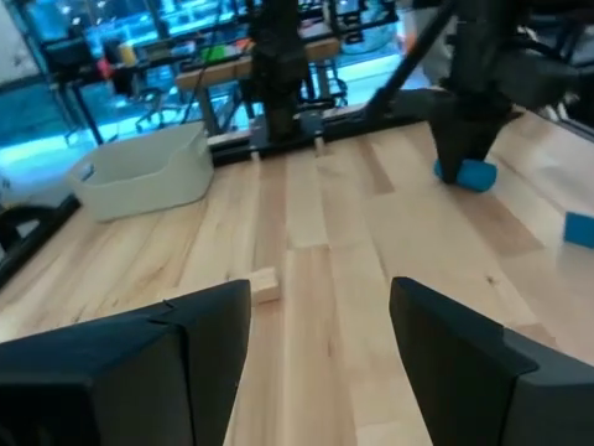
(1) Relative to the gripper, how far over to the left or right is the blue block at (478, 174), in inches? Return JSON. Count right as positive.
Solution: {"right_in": 7.6}
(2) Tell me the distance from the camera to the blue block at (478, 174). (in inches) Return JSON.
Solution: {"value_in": 16.5}
